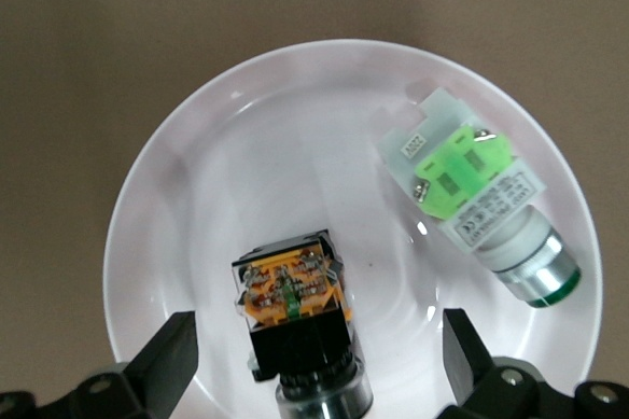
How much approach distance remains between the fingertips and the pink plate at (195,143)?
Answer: Approx. 0.7 cm.
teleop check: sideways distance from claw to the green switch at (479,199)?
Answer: 5.5 cm to the right, more or less.
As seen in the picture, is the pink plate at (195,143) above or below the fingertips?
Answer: In the picture, the pink plate at (195,143) is above the fingertips.
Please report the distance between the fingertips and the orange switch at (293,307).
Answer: 2.3 cm from the fingertips.
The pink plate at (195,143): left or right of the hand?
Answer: From what I can see, left.
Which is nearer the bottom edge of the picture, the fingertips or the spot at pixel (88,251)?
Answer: The fingertips are closer to the bottom edge than the spot at pixel (88,251).
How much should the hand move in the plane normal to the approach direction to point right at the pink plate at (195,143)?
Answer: Go 4.8 cm to the left and 6.8 cm up.
